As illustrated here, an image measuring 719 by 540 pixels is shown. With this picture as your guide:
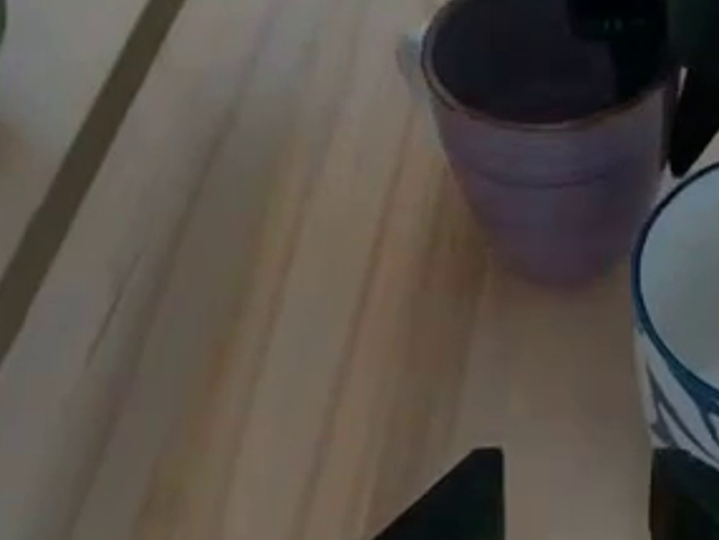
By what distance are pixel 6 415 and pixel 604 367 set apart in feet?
0.80

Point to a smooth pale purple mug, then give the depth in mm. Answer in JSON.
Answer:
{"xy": [548, 155], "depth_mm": 252}

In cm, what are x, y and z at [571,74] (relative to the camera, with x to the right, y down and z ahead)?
(7.3, -6.7, 27.9)

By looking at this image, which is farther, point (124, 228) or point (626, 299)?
point (124, 228)

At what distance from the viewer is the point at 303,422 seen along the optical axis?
0.33m

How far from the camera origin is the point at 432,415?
312mm

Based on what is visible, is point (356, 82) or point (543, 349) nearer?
point (543, 349)

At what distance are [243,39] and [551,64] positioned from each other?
0.24 meters

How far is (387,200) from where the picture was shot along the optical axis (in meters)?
0.38

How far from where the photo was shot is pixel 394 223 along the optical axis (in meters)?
0.37

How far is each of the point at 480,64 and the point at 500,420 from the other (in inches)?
5.04

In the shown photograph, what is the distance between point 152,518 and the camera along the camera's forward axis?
1.039ft

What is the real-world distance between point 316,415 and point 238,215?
0.384 ft

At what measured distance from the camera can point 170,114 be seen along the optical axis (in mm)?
455

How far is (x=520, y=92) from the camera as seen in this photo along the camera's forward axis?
28.3 centimetres

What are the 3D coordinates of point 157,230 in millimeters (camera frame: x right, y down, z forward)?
(-91, -17, 407)

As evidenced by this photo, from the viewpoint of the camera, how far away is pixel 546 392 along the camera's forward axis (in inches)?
11.97

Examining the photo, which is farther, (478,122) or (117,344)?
(117,344)
